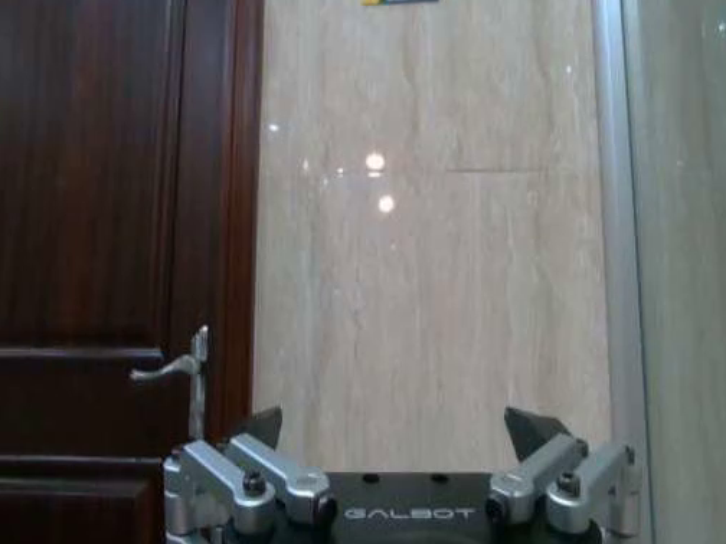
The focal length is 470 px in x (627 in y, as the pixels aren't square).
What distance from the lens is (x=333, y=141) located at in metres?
0.737

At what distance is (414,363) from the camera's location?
2.254ft

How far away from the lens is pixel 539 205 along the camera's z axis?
694mm

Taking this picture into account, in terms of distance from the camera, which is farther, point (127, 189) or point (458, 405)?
point (127, 189)

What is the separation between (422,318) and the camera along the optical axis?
693 millimetres

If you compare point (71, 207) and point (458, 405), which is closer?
point (458, 405)

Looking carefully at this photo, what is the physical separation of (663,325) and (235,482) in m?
0.649

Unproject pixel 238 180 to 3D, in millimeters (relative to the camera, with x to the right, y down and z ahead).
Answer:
(-193, -106, 726)

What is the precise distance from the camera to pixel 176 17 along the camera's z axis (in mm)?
894

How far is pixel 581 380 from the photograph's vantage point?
66.1cm

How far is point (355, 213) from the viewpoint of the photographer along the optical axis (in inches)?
28.36

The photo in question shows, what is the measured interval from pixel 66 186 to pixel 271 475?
36.49 inches

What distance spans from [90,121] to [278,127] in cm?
41.5

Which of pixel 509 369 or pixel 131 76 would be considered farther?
pixel 131 76

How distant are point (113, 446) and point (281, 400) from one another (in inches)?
13.80

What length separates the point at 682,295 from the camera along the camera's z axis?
627 mm

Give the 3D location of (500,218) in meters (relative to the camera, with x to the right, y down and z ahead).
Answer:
(0.206, -0.061, 0.698)

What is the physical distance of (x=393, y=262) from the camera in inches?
27.80

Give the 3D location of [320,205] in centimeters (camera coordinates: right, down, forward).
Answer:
(-6.6, -7.8, 72.7)

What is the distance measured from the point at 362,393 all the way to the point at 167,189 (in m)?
0.469

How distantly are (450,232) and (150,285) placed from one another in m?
0.538
